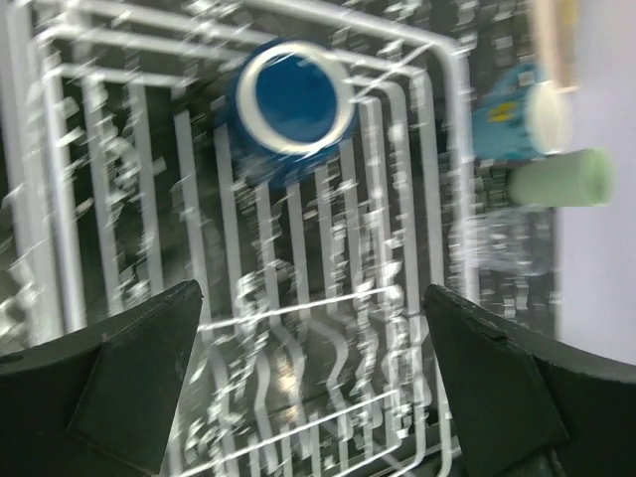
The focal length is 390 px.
- fingertips → the light blue mug at pixel (522, 118): 0.38 m
